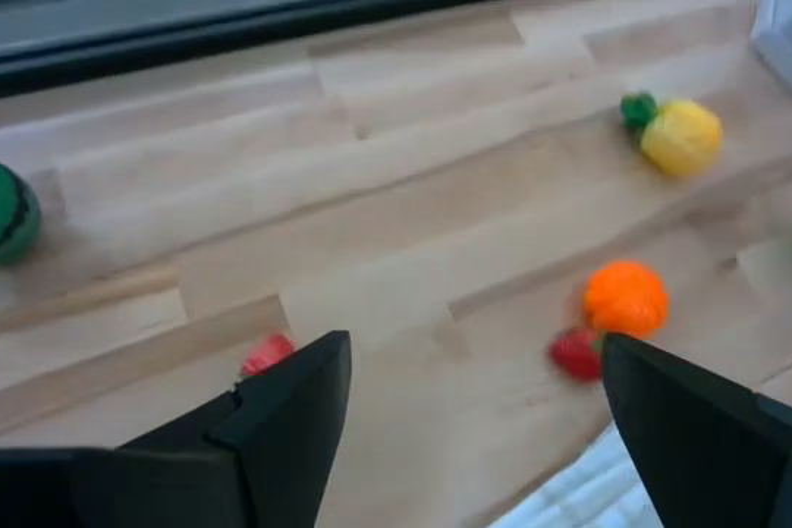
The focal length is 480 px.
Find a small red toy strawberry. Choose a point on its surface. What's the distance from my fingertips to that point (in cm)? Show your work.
Where the fingertips would meet: at (479, 352), depth ≈ 11.0 cm
Small red toy strawberry: at (572, 352), depth ≈ 29.3 cm
Forward = object depth - fingertip depth = 29.3 - 11.0 = 18.3 cm
Right of the fingertips ≈ 7.5 cm
Down from the fingertips ≈ 3.3 cm
Distance = sqrt(forward^2 + right^2 + down^2) = sqrt(18.3^2 + 7.5^2 + 3.3^2) = 20.1 cm
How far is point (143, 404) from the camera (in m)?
0.261
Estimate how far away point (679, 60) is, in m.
0.415
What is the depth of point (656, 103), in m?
0.358
